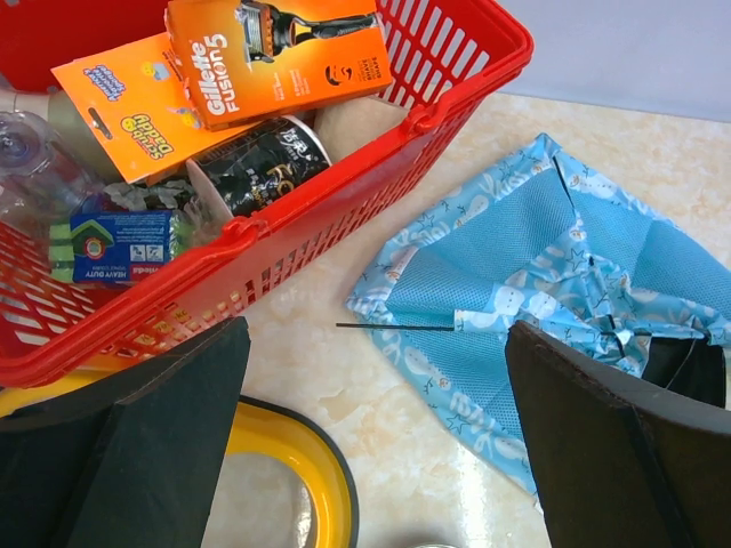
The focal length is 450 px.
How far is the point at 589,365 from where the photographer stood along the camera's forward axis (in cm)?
10.1

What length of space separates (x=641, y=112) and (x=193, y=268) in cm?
76.3

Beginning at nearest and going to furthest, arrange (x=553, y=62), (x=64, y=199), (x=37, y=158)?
(x=37, y=158), (x=64, y=199), (x=553, y=62)

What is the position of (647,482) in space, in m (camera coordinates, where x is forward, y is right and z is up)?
(0.071, 0.044, -0.033)

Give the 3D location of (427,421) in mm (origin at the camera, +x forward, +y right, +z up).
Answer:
(482, 61, -159)

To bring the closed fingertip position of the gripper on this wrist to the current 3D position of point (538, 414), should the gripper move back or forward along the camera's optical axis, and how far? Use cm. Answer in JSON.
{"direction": "back", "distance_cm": 3.1}

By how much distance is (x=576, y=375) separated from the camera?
0.317 ft

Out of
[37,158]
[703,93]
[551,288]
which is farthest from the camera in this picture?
[703,93]

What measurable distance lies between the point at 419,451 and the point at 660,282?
14.71 inches

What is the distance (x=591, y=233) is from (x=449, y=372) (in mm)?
272

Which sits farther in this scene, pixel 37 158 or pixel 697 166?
pixel 697 166

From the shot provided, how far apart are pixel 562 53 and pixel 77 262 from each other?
64.8 centimetres

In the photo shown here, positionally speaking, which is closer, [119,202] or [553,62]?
[119,202]

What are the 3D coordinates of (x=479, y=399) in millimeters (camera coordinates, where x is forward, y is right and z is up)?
(471, 114, -131)

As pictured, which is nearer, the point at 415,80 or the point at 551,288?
the point at 415,80

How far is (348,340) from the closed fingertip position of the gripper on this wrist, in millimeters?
355

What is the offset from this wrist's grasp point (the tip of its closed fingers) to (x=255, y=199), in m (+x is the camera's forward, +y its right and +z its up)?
(0.221, -0.097, 0.082)

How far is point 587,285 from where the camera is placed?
1.730 ft

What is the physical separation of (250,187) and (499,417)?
33.4 cm

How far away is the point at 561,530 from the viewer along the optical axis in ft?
0.340

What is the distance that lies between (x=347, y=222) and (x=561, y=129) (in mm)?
412

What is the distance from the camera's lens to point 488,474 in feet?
1.551

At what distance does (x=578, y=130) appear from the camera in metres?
0.680

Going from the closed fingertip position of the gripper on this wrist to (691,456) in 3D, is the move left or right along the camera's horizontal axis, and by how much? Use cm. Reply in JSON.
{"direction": "right", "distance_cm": 4.3}

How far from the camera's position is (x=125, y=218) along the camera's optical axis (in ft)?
1.234

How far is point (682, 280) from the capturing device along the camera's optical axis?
0.546 meters

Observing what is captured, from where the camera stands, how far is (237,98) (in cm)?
37.9
